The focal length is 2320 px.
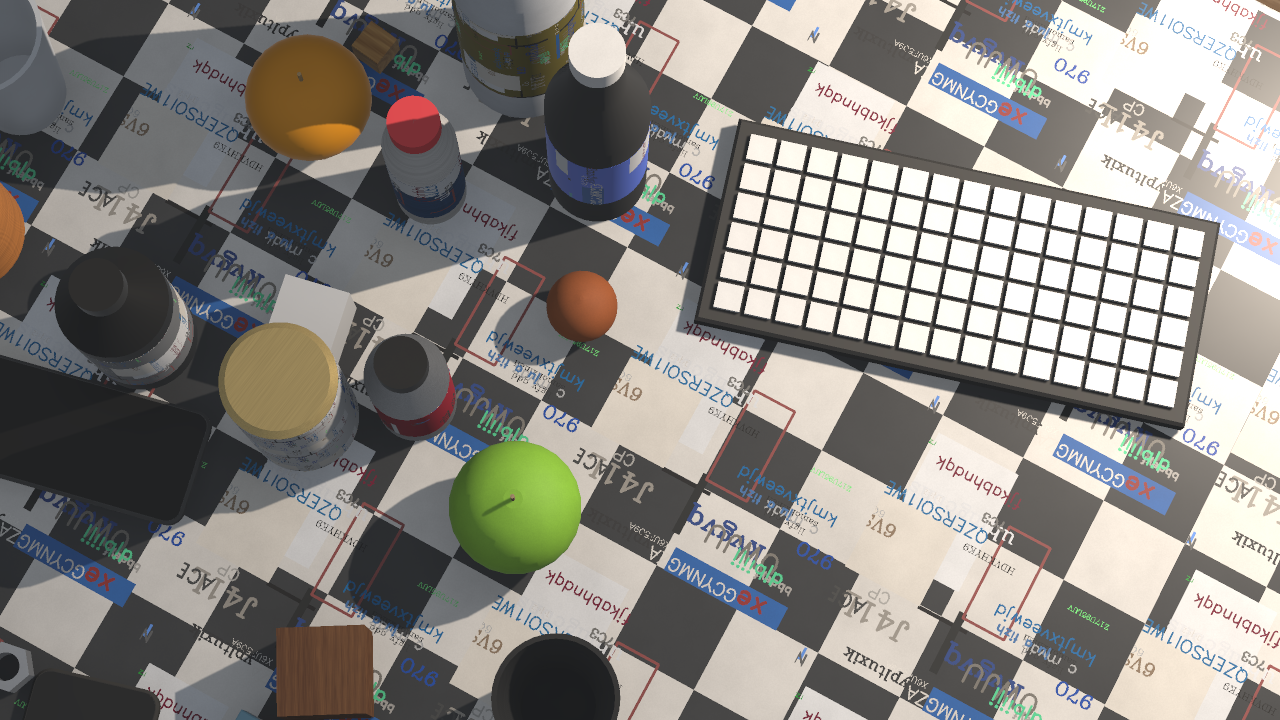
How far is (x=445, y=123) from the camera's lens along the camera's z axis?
1.321m

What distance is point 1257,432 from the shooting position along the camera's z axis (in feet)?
4.606

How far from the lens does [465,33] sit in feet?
4.349

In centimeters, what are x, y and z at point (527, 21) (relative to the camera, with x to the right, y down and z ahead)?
(-6.1, -18.5, 126.8)

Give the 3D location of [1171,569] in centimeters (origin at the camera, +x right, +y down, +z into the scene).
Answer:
(31.8, 12.5, 138.6)

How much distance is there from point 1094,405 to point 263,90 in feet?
1.737

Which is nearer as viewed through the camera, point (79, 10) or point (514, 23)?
point (514, 23)

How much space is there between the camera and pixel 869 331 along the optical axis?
139.6 centimetres

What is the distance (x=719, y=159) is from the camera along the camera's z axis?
4.701 feet

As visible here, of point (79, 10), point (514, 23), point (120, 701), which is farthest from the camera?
point (79, 10)

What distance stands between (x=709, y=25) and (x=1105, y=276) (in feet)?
0.951

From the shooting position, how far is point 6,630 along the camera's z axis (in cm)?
136.8

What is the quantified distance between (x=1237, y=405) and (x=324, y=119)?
0.575 meters

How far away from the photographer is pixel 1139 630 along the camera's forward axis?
1.379 m

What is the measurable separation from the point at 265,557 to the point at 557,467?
189mm

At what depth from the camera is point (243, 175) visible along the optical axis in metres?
1.426

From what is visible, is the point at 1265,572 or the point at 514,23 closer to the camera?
the point at 514,23
